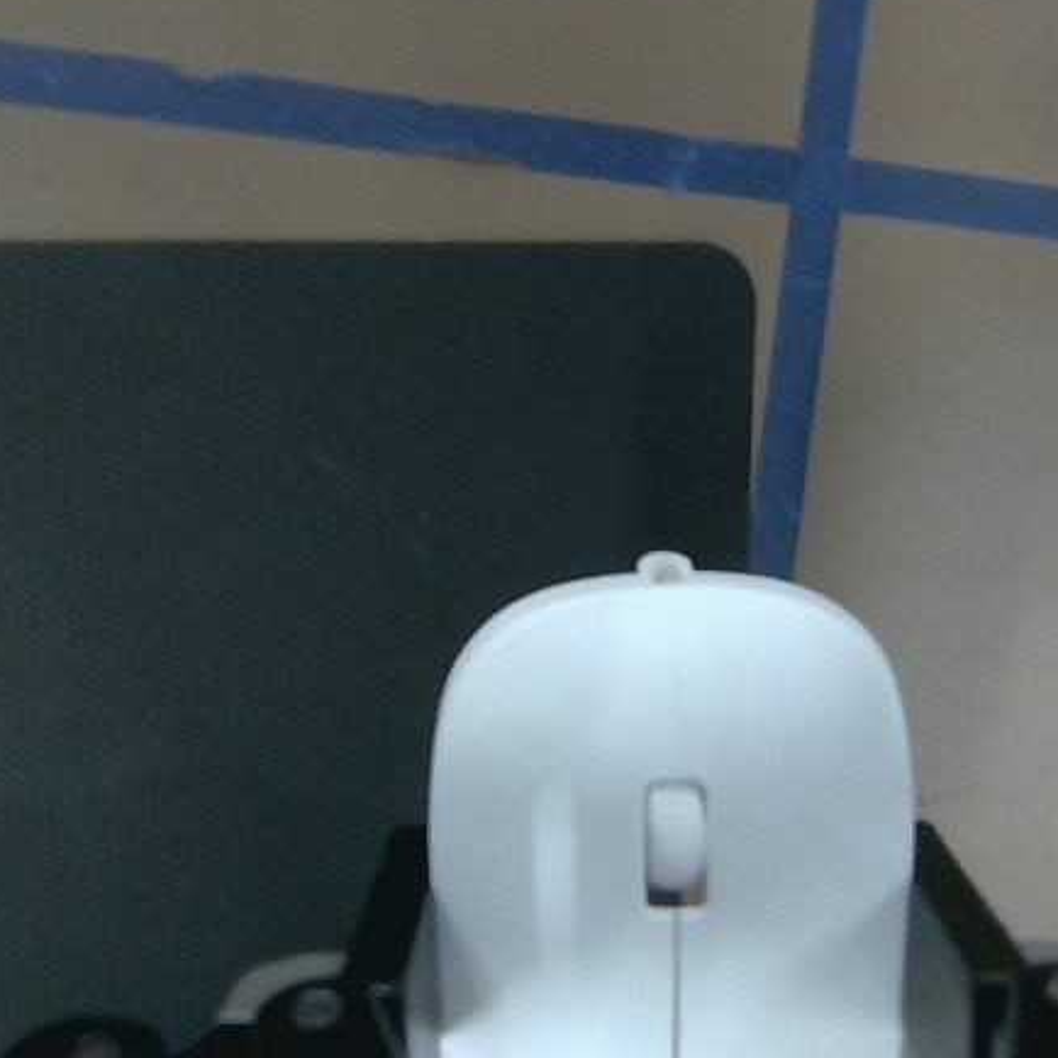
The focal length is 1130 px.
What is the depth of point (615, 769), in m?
0.13
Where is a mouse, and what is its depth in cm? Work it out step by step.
Location: (676, 808)
Edge pixels: (430, 804), (912, 804)
Apparent size = 912 - 430 = 482 px
Actual size ≈ 5.5 cm
Distance = focal length * actual size / apparent size = 1130 * 5.5 / 482 = 12.9 cm
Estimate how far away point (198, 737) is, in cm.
20.8
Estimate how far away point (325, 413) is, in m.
0.20
